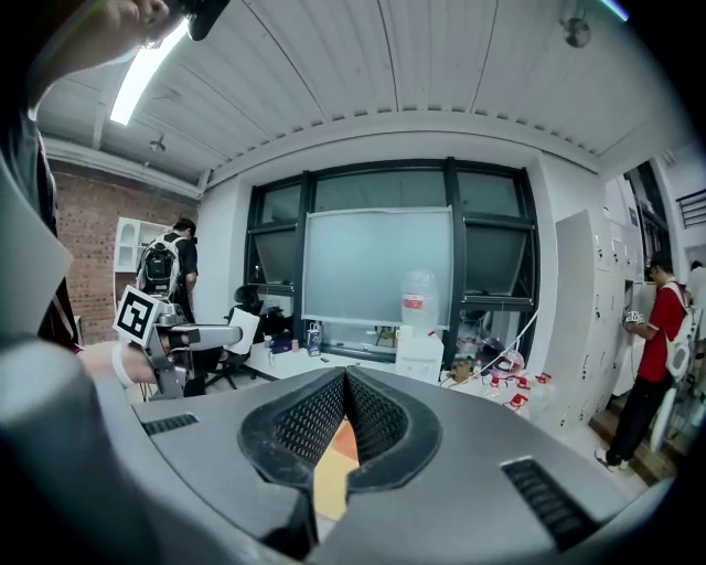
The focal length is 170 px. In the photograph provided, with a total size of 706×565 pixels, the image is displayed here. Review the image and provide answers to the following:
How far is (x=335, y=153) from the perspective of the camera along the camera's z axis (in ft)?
5.02

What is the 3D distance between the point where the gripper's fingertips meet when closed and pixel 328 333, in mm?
1953

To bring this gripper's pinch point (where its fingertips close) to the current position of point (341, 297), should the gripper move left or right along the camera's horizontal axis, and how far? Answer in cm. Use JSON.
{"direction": "left", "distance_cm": 9.9}

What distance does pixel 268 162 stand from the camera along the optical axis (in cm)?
167.4

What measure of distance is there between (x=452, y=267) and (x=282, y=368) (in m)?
1.96

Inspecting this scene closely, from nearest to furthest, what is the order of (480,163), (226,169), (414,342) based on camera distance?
(414,342)
(480,163)
(226,169)

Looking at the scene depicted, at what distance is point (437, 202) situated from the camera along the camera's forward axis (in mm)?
1602

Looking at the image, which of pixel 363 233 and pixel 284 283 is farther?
pixel 284 283

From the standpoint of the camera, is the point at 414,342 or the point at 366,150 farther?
the point at 366,150

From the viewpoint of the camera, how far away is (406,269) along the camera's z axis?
1615mm

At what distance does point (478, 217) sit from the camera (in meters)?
1.32

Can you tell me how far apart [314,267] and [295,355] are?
1.00 metres

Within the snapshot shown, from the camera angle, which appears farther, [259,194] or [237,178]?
[259,194]

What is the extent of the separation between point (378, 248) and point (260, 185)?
2.00 metres

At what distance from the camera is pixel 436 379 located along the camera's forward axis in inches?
38.82

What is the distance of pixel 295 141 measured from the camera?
1489 millimetres

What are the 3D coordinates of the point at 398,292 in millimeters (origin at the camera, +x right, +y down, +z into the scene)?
(478, 86, 1641)

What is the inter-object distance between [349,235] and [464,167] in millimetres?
1514

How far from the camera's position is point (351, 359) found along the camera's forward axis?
167.5cm

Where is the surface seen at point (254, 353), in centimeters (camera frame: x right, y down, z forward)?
(-115.1, 82.3, 174.5)

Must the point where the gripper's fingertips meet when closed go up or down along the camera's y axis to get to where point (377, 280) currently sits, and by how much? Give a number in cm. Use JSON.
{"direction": "up", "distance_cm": 8.9}

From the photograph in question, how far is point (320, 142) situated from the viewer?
1430 millimetres

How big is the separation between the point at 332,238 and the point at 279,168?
1.16 metres

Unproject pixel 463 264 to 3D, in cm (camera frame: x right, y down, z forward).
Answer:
(104.8, -18.8, 138.1)

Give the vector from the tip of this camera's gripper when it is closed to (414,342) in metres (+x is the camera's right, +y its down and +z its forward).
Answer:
(0.421, 0.330, 0.922)

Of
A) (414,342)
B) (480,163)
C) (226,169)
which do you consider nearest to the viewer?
(414,342)

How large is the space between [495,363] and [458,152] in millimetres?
2127
